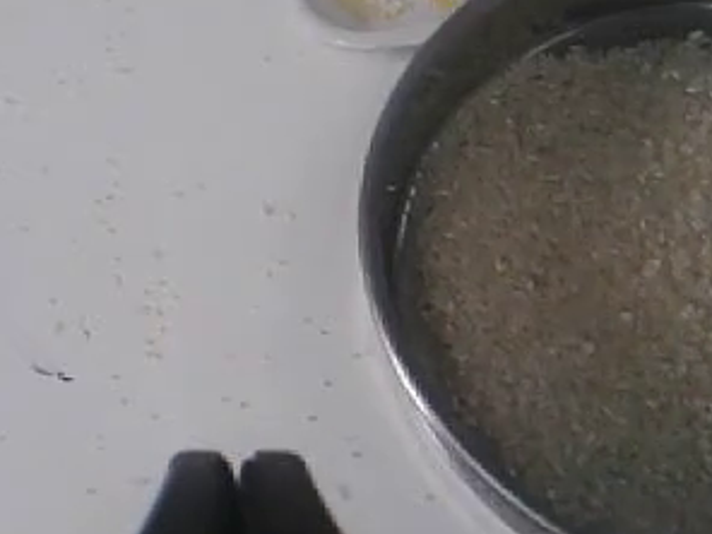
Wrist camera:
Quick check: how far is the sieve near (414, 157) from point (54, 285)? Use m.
My estimate is 0.125 m.
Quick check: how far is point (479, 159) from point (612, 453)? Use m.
My estimate is 0.100 m.
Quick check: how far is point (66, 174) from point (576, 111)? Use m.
My estimate is 0.171 m.
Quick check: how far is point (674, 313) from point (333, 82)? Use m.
My estimate is 0.138 m.
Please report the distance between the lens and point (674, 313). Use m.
Roughly 0.353 m.
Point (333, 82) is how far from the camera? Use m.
Estimated at 0.413 m.
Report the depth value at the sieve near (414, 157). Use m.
It's roughly 0.378 m from the lens.
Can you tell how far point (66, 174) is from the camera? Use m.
Roughly 0.403 m.
